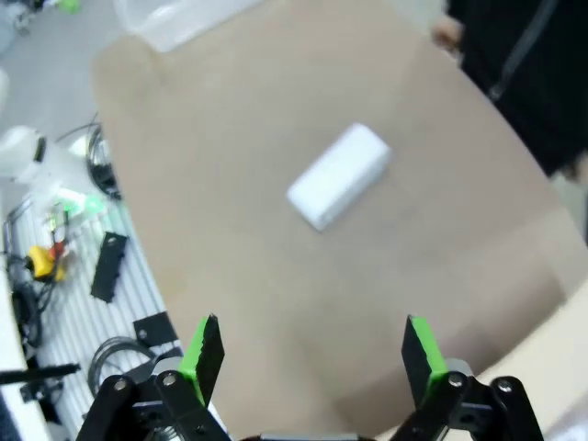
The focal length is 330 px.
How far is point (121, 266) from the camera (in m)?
0.650
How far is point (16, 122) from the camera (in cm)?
187.5
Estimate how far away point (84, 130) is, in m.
0.748
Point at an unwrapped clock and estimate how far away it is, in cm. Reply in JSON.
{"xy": [338, 175], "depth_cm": 38.3}
